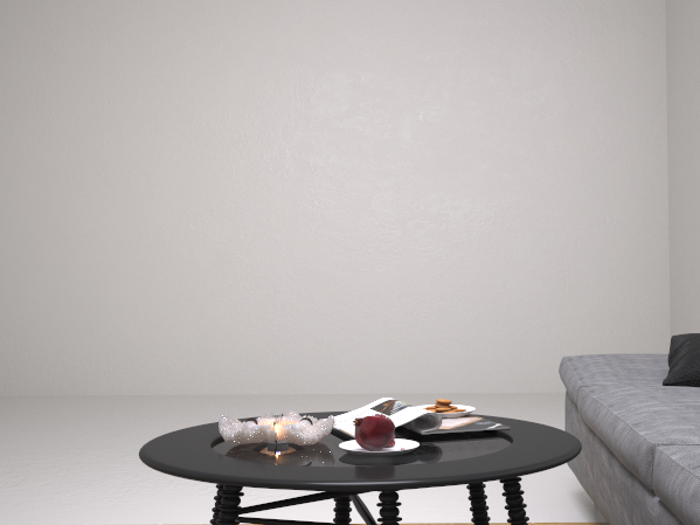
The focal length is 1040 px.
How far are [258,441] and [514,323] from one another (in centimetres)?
494

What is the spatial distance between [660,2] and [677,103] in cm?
80

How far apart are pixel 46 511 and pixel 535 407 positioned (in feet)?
10.9

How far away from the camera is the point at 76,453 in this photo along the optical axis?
4870 mm

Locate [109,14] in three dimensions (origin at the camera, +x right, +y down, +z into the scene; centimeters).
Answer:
(-165, -171, 721)

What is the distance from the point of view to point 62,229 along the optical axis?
7214 mm

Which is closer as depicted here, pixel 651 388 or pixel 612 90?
pixel 651 388

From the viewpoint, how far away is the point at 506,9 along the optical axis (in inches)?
276

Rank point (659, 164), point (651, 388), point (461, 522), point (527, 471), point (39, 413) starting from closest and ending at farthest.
1. point (527, 471)
2. point (651, 388)
3. point (461, 522)
4. point (39, 413)
5. point (659, 164)

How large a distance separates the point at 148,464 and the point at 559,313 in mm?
5220

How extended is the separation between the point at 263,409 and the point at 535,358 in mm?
1909

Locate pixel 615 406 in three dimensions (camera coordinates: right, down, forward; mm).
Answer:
(738, 400, 2848)

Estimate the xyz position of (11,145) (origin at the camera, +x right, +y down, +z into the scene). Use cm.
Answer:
(-231, -80, 725)

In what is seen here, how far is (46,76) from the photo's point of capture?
23.7ft

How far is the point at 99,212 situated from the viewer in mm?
7196

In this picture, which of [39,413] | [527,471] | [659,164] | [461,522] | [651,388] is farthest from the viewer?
[659,164]

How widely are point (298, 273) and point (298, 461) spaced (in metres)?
5.04

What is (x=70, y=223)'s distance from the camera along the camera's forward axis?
23.7ft

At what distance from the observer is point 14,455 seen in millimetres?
4839

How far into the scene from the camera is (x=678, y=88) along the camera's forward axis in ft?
21.6

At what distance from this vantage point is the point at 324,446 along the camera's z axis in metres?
2.24

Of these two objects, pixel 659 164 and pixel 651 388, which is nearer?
pixel 651 388
